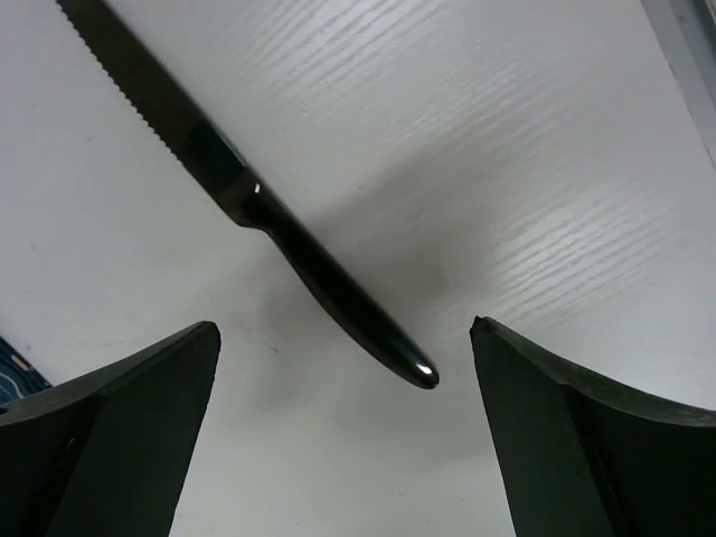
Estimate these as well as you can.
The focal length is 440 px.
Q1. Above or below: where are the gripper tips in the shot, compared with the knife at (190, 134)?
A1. below

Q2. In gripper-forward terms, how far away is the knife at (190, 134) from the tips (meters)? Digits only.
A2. 0.060

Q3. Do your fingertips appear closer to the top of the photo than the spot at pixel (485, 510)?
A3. yes

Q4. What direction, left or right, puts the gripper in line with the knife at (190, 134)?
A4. left

